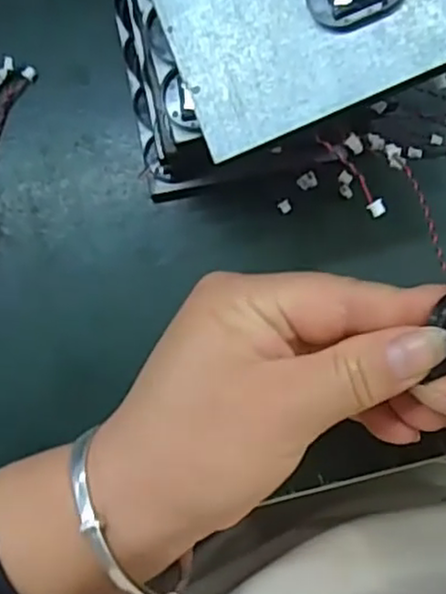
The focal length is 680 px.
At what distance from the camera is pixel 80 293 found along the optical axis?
0.932ft

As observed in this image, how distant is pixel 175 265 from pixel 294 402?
10.5 cm

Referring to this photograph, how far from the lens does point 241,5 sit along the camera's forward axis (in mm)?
204

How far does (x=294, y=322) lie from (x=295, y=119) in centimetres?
5.8

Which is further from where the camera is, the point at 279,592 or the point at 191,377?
the point at 279,592

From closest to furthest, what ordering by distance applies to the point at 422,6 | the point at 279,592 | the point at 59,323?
the point at 422,6 → the point at 279,592 → the point at 59,323

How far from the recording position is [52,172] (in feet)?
0.943

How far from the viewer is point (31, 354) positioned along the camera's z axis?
11.35 inches

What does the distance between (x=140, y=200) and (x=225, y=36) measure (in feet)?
0.302

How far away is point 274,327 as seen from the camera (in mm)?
202

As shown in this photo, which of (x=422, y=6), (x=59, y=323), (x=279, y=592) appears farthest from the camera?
(x=59, y=323)

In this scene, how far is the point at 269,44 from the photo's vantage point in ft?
0.662

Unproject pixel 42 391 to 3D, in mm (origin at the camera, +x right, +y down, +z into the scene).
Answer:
(-75, 40, 289)

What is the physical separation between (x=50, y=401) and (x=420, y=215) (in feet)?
0.561

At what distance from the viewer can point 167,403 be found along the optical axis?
197 mm

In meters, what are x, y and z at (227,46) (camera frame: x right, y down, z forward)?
(0.002, -0.071, 0.204)

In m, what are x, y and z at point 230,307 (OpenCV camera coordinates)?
(0.002, 0.003, 0.201)

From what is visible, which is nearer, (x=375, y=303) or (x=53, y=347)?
(x=375, y=303)

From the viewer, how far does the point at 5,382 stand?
0.953 feet

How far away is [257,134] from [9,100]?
133 millimetres

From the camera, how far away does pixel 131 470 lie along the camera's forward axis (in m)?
0.200

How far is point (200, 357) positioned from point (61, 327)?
0.349ft

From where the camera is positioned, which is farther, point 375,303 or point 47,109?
point 47,109
